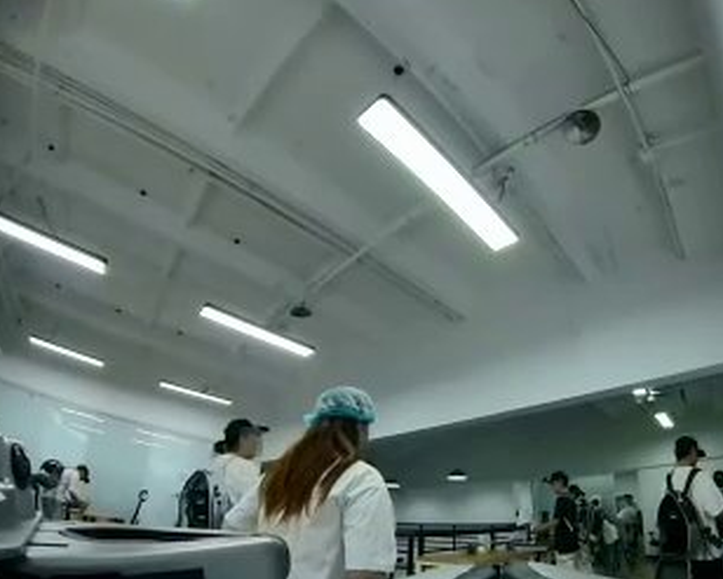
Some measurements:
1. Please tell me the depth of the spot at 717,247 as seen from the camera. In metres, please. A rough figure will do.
Approximately 1.9 meters.
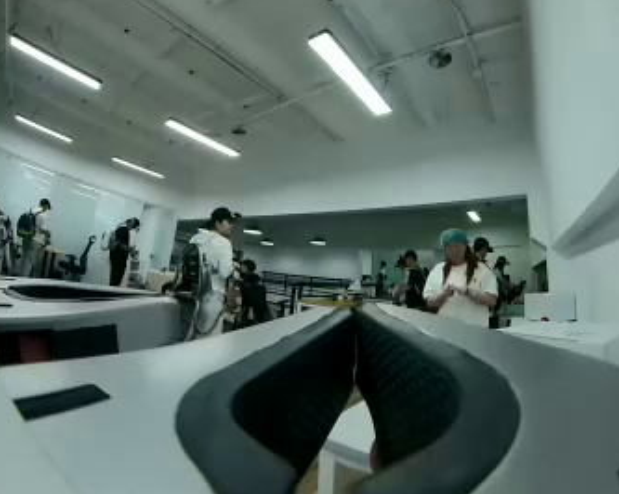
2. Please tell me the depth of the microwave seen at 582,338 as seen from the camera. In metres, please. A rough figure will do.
Approximately 0.6 meters.
